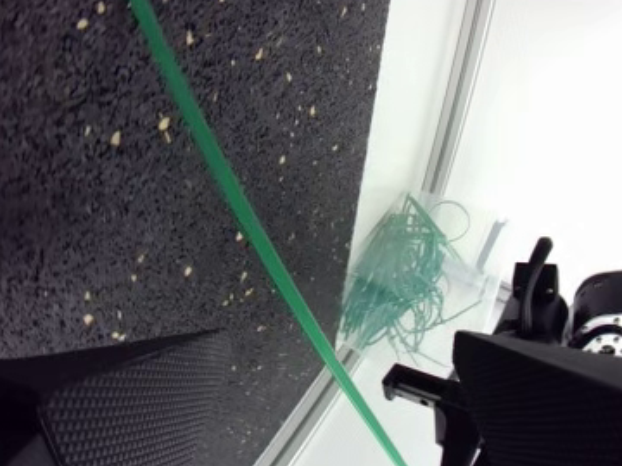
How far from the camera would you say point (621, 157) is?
19.95 inches

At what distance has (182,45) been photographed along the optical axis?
0.412ft

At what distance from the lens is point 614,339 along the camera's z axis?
0.20 meters

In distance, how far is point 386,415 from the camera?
60.5 centimetres

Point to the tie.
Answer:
(268,258)

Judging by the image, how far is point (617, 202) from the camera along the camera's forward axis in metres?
0.55

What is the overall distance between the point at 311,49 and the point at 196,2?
0.09 m

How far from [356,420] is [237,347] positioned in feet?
1.38

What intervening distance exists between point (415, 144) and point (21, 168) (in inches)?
20.61

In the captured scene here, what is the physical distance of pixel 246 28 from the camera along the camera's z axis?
149mm

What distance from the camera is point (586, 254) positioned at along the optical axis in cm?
63.1

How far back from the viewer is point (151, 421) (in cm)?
6.7

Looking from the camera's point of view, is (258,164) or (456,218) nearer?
(258,164)

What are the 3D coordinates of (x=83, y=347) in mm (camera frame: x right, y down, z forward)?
(-94, 46, 137)

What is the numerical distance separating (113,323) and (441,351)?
0.44 metres

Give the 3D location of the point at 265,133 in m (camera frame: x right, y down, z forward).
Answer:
(-0.024, -0.051, 0.197)

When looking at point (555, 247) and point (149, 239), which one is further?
point (555, 247)

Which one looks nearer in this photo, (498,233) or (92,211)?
(92,211)
